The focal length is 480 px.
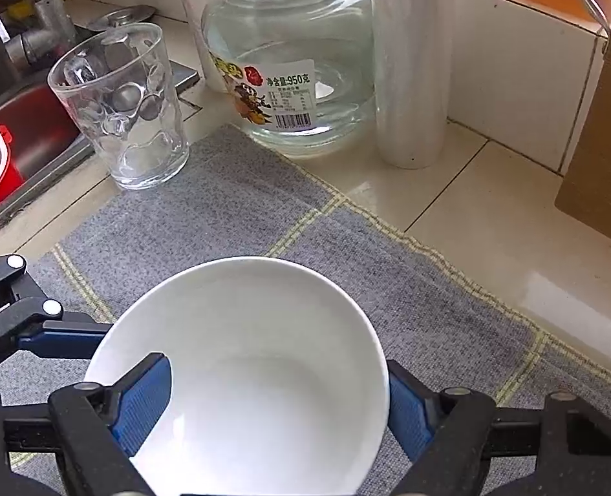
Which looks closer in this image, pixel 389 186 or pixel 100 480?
pixel 100 480

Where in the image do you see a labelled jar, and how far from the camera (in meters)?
(290, 57), 0.266 meters

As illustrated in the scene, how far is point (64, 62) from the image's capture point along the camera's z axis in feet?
0.916

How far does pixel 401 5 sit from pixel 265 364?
0.192m

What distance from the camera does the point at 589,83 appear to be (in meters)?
0.237

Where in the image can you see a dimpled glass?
(119, 108)

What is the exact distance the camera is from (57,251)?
0.974 ft

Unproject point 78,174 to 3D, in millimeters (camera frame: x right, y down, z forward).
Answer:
(-180, -60, 350)

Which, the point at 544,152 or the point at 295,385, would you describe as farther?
the point at 544,152

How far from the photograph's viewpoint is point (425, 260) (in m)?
0.258

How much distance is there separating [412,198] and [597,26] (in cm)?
16.0

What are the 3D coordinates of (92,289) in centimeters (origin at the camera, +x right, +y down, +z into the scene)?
(-12.9, 2.5, 27.0)

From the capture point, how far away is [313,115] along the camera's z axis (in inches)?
11.78

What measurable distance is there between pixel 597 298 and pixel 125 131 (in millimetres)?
305

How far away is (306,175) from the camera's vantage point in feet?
1.020

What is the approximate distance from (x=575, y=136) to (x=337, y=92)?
157 millimetres

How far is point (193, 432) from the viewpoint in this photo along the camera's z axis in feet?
0.508

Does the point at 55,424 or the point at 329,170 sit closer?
the point at 55,424

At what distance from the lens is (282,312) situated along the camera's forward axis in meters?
0.163
